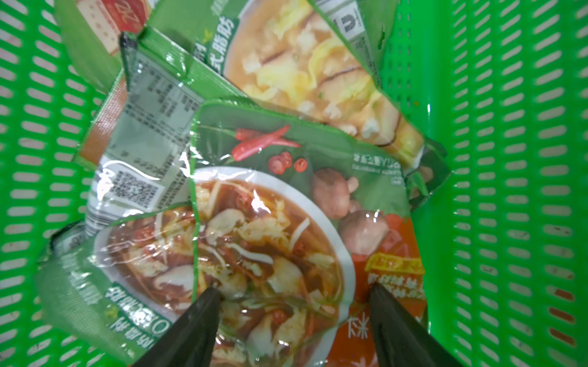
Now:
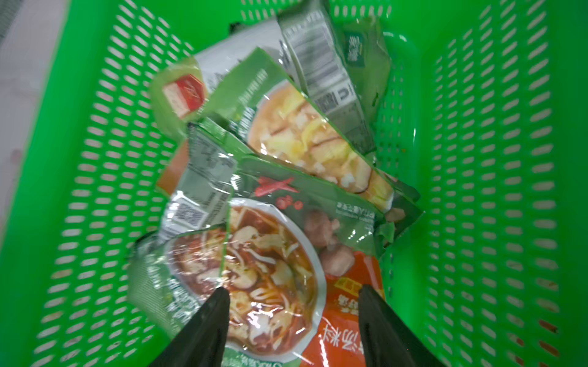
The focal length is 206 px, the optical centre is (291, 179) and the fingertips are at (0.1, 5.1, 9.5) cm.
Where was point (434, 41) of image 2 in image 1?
out of view
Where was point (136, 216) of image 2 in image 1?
[53, 202]
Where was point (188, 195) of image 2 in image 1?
[128, 159]
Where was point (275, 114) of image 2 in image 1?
[267, 30]
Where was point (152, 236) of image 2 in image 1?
[77, 226]
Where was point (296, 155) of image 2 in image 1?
[300, 93]
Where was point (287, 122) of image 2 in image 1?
[286, 43]
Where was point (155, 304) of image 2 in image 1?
[93, 324]
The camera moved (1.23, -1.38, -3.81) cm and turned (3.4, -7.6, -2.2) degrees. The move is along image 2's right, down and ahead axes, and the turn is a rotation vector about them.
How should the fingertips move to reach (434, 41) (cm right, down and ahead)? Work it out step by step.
Match in image 1: out of view, so can't triangulate
Depth ~ 15.9 cm
Right of the camera ~ 11.1 cm
Down from the camera ~ -10.0 cm
Offset = (right, down, depth) - fingertips = (11.1, -10.0, 15.9) - (0.1, 5.1, 9.5) = (11.0, -15.1, 6.4) cm
Between the fingers? no
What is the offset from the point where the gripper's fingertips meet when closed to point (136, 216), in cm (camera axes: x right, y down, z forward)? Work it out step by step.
Match in image 1: (53, 202)
Lens distortion: small
Without the rotation = (53, 202) rotated by (-3.4, 7.6, 2.2) degrees = (107, 203)
Shift in x = 107 - 136 = -29 px
Pixels from centre = 107 - 291 = -184 px
Depth = (focal length * move right - pixels from centre * move ahead) / shift = (206 * 1.23 - (-184) * (-3.81)) / (-29) = (253.38 - 701.04) / (-29) = -447.66 / (-29) = 15.4 cm
Right of the camera ~ -11.6 cm
Down from the camera ~ 2.6 cm
Offset = (right, down, depth) - fingertips = (-11.6, 2.6, 15.4) - (0.1, 5.1, 9.5) = (-11.7, -2.5, 5.9) cm
Between the fingers? no
